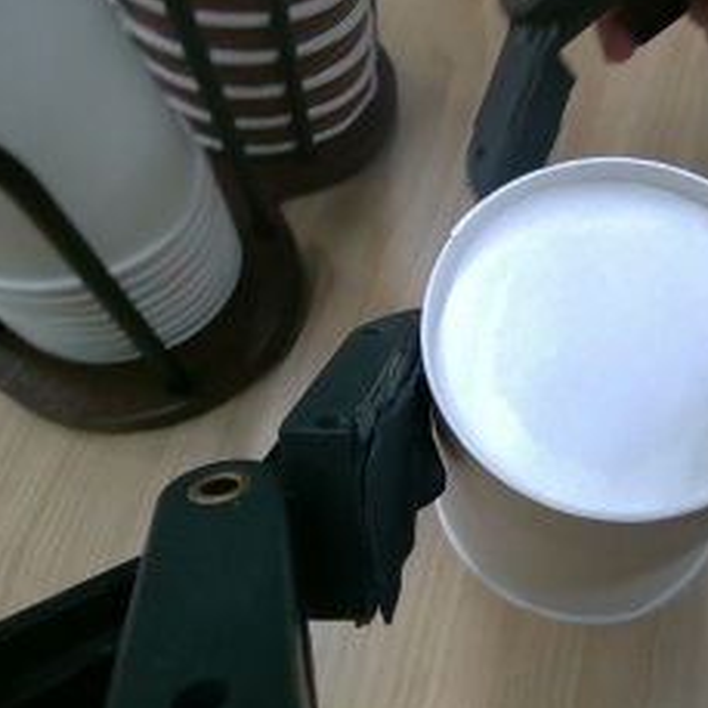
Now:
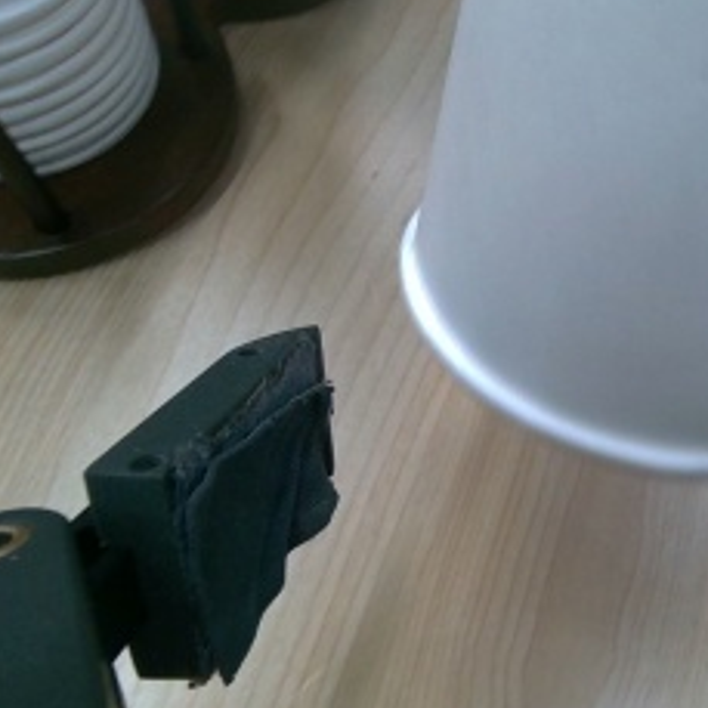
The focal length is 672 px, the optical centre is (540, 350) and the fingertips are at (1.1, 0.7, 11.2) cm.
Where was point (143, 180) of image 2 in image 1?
[240, 341]
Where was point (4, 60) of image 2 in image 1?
[149, 279]
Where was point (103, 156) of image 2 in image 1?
[209, 326]
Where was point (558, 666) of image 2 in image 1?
[604, 697]
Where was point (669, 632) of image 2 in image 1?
[695, 660]
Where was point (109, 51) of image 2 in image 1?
[212, 253]
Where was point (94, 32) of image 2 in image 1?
[202, 243]
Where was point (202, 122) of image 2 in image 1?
[277, 288]
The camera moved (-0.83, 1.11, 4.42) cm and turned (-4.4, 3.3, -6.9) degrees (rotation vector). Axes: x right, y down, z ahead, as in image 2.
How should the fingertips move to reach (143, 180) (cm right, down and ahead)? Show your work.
Match in image 1: (240, 341)
Lens distortion: small
Without the rotation = (240, 341) rotated by (4.4, -3.3, 6.9) degrees = (197, 249)
Shift in y = 249 − 180 = 69 px
Pixels from centre = 249 − 350 = -101 px
Depth = (focal length × move down − pixels from centre × move ahead) / shift = (672 × 1.11 − (-101) × 4.42) / 69 = (745.92 − (-446.42)) / 69 = 1192.34 / 69 = 17.3 cm
Right of the camera = (x − centre x) × depth / focal length = (143 − 540) × 17.3 / 672 = -10.2 cm
Down from the camera = (y − centre y) × depth / focal length = (180 − 350) × 17.3 / 672 = -4.4 cm
From the fingertips = (right, down, depth) − fingertips = (-10.2, -4.4, 17.3) − (1.1, 0.7, 11.2) = (-11.3, -5.1, 6.1) cm
Between the fingers? no
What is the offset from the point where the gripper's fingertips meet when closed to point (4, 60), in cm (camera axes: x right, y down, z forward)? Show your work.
Match in image 1: (149, 279)
Lens distortion: small
Without the rotation = (149, 279) rotated by (4.4, -3.3, 6.9) degrees = (105, 171)
Shift in y = 171 − 60 = 111 px
Pixels from centre = 171 − 350 = -179 px
Depth = (focal length × move down − pixels from centre × move ahead) / shift = (672 × 1.11 − (-179) × 4.42) / 111 = (745.92 − (-791.18)) / 111 = 1537.1 / 111 = 13.8 cm
Right of the camera ≈ -11.1 cm
Down from the camera ≈ -6.1 cm
From the fingertips = (right, down, depth) − fingertips = (-11.1, -6.1, 13.8) − (1.1, 0.7, 11.2) = (-12.2, -6.8, 2.6) cm
Between the fingers? no
